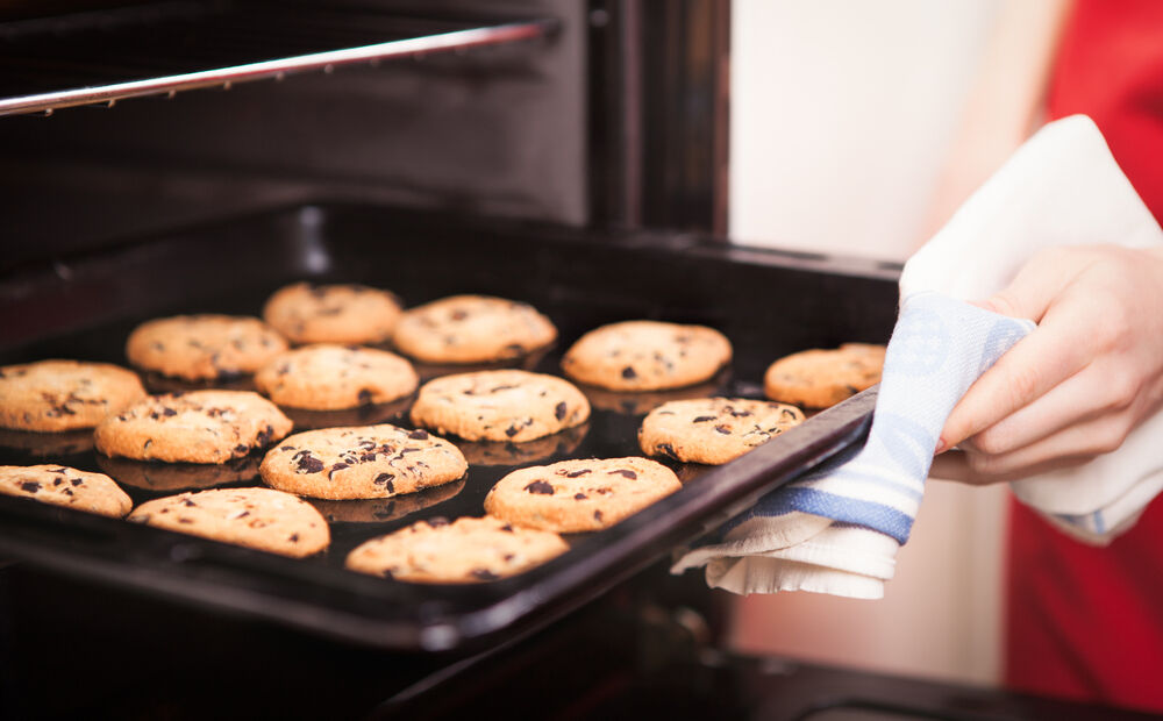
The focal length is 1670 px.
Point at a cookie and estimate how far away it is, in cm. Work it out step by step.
Position in the image: (456, 551)
Endpoints: (347, 561), (568, 547)
Size in pixels = √((568 - 347)² + (561 - 547)²) = 221 px
Actual size ≈ 7.3 cm
Distance = focal length · actual size / size in pixels = 1670 · 7.3 / 221 = 55.2 cm
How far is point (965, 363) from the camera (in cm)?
58.2
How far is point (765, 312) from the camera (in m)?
0.78
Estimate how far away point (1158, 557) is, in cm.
79.4
